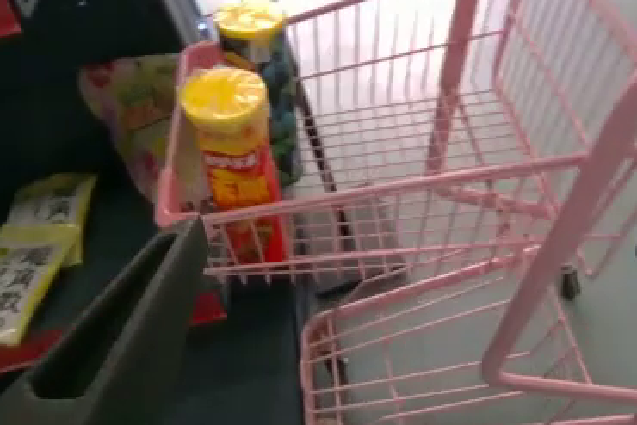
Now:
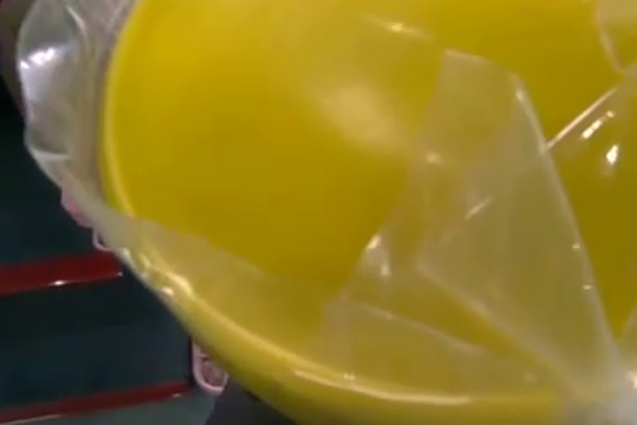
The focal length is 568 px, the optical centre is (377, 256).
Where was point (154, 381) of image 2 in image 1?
out of view
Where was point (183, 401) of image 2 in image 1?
out of view
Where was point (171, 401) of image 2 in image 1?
out of view
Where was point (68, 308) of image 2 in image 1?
[185, 375]
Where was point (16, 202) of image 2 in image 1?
[129, 256]
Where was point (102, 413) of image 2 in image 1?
out of view
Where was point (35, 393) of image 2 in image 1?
out of view
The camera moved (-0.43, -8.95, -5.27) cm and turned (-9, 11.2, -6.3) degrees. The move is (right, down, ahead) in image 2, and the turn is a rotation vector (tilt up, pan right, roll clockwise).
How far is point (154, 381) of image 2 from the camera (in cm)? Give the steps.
Match in image 1: out of view, so can't triangulate
Depth ≈ 104.1 cm
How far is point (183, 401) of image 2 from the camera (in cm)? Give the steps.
Match in image 1: out of view, so can't triangulate
Depth ≈ 112.6 cm
